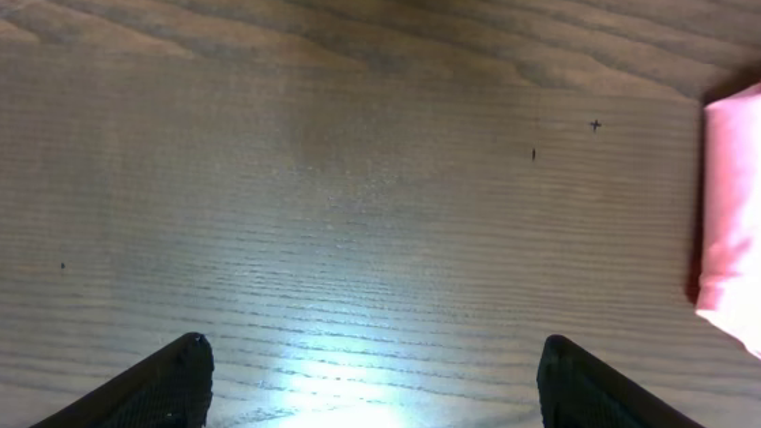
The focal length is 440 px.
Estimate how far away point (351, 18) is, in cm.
22.4
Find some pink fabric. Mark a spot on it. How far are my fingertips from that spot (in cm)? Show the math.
Where the fingertips would meet: at (365, 358), depth ~ 9.5 cm
Pink fabric: at (749, 303), depth ~ 24.4 cm
Forward = object depth - fingertip depth = 24.4 - 9.5 = 14.9 cm
Right of the fingertips ~ 21.3 cm
Down from the fingertips ~ 2.3 cm
Distance = sqrt(forward**2 + right**2 + down**2) = sqrt(14.9**2 + 21.3**2 + 2.3**2) = 26.1 cm
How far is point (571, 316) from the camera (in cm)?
24.9
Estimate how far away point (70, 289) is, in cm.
22.5
